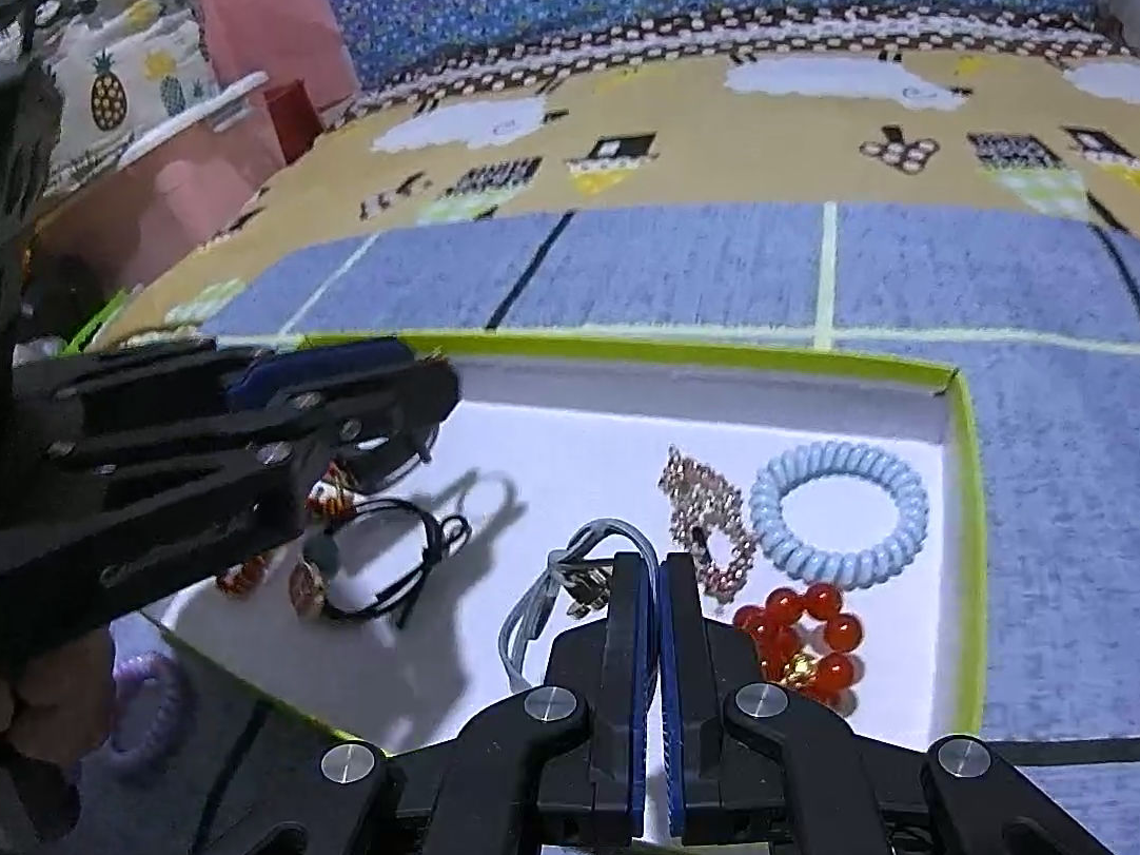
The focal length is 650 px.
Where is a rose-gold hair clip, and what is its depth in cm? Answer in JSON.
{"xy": [708, 520], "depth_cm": 19.7}
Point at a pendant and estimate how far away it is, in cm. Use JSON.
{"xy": [381, 558], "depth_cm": 21.1}
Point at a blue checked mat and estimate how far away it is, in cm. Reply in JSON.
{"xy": [1123, 504], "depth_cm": 17.0}
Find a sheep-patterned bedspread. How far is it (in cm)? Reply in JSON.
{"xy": [755, 146], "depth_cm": 62.4}
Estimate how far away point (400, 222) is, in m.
0.608
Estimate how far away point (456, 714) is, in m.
0.163
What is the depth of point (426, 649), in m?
0.181
